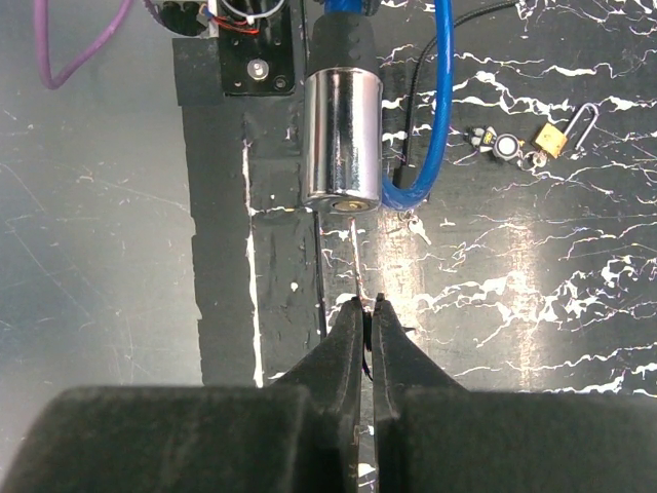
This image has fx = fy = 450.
Operator: If something struck the small brass padlock @ [550, 141] on its right as seen in the photo, would the small brass padlock @ [550, 141] move toward the edge or the middle of the frame?
Robot: the middle
Operator: To tow the small brass padlock @ [550, 141] toward the nearer side edge of the picture, do you pull it right?
Robot: yes
